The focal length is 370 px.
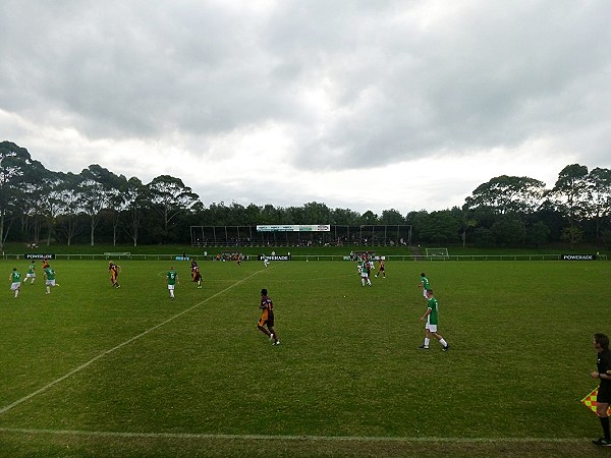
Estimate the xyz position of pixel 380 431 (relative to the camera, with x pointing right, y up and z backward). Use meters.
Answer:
(1.17, -3.17, -5.82)

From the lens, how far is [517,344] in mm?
10484

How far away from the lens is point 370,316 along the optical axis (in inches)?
572

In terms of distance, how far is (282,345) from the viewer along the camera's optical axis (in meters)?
10.5

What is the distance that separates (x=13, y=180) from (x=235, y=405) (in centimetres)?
8134

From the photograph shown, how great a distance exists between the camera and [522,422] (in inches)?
239

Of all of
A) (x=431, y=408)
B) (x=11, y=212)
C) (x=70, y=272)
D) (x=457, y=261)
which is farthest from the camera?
(x=11, y=212)

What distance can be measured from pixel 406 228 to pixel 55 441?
7412 centimetres

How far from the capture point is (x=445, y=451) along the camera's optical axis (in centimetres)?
531

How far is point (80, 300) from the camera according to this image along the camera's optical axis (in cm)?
1811

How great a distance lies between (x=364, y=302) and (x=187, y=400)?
11.9 metres

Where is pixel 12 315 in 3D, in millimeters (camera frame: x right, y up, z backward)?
(-11594, -3408, -14695)

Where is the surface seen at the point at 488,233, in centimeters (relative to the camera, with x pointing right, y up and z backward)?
(3661, -92, -7431)

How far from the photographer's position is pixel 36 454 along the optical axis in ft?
17.2

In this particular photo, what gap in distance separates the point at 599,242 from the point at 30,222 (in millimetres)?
116195

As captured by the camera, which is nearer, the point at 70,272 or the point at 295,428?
the point at 295,428

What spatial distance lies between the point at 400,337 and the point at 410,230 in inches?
2517

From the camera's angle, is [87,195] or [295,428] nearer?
[295,428]

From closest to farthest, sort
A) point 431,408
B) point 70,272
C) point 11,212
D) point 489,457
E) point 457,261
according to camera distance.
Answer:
point 489,457
point 431,408
point 70,272
point 457,261
point 11,212

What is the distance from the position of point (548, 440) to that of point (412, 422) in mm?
1964

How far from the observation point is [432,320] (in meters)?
10.1

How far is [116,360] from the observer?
30.4 ft

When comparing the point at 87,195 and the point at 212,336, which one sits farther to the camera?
the point at 87,195
